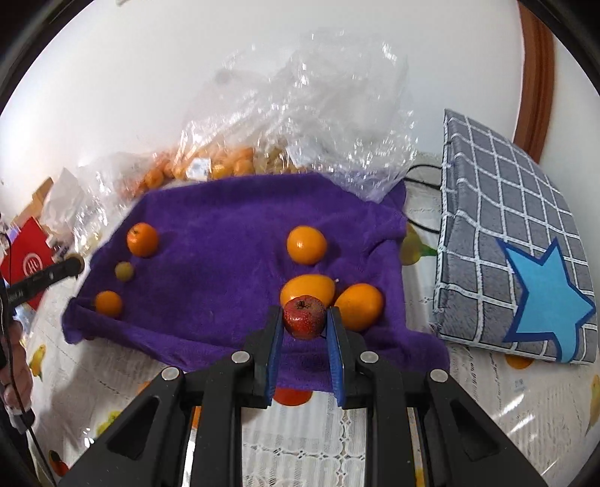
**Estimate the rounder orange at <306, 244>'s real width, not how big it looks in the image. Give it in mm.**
35 mm

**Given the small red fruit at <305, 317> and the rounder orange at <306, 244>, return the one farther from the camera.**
The rounder orange

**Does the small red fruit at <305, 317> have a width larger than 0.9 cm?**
Yes

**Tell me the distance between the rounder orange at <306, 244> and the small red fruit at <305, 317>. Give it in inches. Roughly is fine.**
4 in

